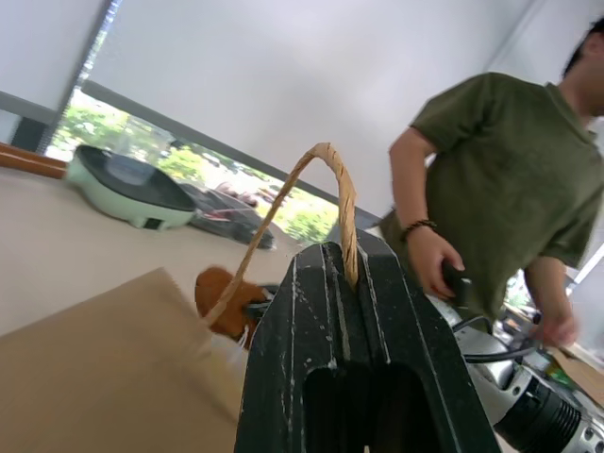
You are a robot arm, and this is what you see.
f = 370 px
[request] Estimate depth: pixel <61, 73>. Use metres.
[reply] about 0.661 m
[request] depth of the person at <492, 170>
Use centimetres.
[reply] about 91.1 cm
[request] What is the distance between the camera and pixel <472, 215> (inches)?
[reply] about 36.7 in
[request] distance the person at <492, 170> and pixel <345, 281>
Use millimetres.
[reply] about 966 mm
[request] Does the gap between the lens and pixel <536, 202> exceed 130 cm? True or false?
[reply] false
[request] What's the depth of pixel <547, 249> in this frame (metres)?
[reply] about 0.956 m
